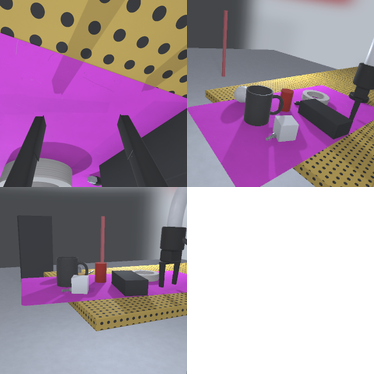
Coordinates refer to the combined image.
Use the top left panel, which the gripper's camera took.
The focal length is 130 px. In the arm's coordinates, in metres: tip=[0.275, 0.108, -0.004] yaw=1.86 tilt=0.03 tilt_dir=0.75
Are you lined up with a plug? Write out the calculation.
Plug: pixel (94, 180)
Where the gripper would land: (81, 109)
Error right in the picture ≈ 0.028 m
Error up in the picture ≈ -0.177 m
Picture right, in the arm's axes = (cos(yaw), sin(yaw)) = (cos(1.86), sin(1.86)) = (-0.285, 0.958)
Picture up, in the arm's axes = (-sin(yaw), cos(yaw)) = (-0.958, -0.285)
Move = error right × picture right + error up × picture up = 0.028 × (-0.285, 0.958) + (-0.177) × (-0.958, -0.285) = (0.162, 0.077) m
Goal = tip + move = (0.275, 0.108) + (0.162, 0.077) = (0.437, 0.185) m
Distance to move = √(0.162² + 0.077²) = 0.179 m
Lined up (within 0.02 m)? 0.179 ≥ 0.02, so no
